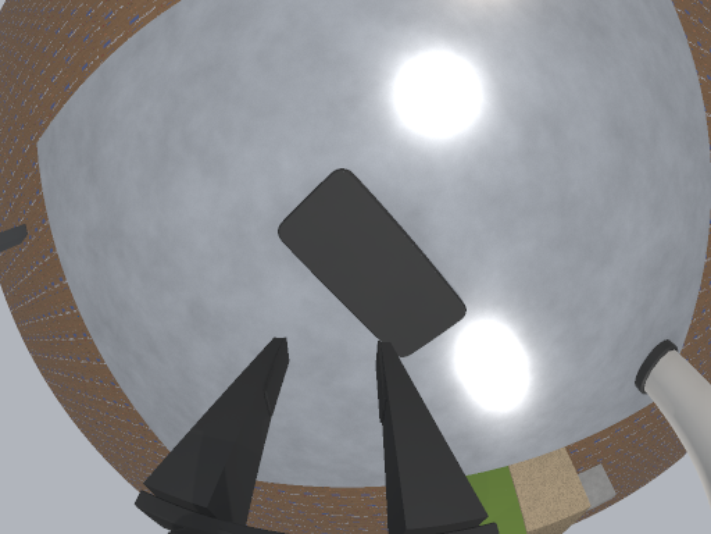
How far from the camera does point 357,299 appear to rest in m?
0.228

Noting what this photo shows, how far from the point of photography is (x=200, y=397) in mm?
311

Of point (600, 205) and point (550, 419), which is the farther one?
point (550, 419)

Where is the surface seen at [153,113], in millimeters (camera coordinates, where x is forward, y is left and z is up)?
(195, 195, 148)

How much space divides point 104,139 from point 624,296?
0.606 meters

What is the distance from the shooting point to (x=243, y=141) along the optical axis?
0.201 metres

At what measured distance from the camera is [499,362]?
0.247 m

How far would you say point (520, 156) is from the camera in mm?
184

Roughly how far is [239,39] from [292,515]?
9.080 ft

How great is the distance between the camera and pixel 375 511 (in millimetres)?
1497

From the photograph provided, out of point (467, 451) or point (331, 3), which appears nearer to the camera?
point (331, 3)

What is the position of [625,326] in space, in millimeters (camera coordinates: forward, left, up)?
(220, -321, -70)

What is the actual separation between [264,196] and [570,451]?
2149 millimetres

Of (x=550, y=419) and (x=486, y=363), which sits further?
(x=550, y=419)

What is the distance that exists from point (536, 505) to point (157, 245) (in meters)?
1.827

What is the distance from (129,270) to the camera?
0.256 meters

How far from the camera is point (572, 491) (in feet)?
2.748

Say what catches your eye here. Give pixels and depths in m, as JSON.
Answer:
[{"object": "phone", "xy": [371, 263], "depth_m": 0.217}]
